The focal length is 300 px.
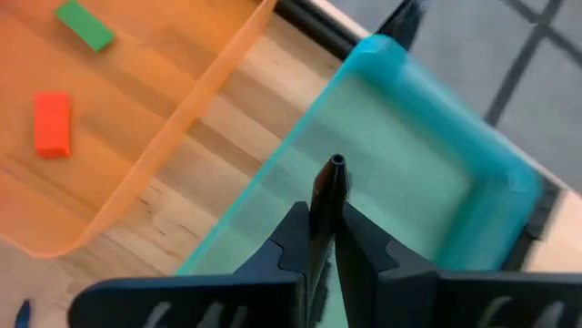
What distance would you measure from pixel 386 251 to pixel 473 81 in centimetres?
155.6

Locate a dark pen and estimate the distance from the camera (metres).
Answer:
(326, 195), 0.091 metres

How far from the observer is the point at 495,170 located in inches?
10.80

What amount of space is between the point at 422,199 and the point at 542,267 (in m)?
0.162

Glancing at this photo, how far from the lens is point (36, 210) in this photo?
22.5cm

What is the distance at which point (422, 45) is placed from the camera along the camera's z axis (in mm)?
1314

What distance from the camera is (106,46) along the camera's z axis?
0.809ft

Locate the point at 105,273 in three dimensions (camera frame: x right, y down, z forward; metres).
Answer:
(-0.151, 0.086, 0.230)

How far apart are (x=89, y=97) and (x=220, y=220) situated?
147mm

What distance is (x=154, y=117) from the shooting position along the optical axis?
0.816 feet

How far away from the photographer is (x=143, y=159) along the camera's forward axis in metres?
0.206

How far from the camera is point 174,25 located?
0.260 meters

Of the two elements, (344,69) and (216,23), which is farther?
(216,23)

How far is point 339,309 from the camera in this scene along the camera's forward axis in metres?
0.264

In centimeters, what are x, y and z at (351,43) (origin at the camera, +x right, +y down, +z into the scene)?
(5.2, -11.4, 27.6)

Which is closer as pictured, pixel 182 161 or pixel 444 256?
pixel 182 161

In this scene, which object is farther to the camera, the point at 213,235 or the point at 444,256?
the point at 444,256

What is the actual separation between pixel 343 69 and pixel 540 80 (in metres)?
1.691
